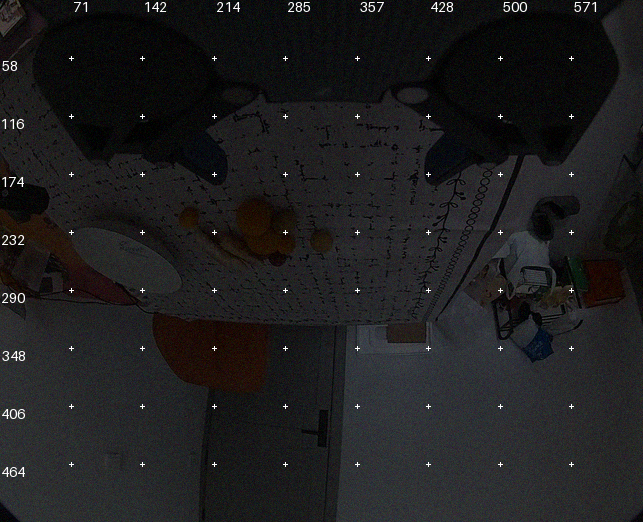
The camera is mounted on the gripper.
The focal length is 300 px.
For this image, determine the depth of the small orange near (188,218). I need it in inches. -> 13.0 inches, roughly.
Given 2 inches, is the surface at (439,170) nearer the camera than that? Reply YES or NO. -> NO
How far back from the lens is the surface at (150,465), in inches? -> The camera is 40.8 inches from the surface at (150,465).
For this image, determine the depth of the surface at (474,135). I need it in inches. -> Roughly 2.7 inches.
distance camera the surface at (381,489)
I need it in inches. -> Close to 52.0 inches.
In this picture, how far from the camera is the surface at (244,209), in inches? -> 12.2 inches, roughly.
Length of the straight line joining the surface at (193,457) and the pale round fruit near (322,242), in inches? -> My estimate is 73.6 inches.
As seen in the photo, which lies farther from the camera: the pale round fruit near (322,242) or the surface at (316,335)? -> The surface at (316,335), I'd say.
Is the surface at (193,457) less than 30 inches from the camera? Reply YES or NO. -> NO
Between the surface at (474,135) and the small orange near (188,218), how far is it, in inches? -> About 13.1 inches, straight-line.
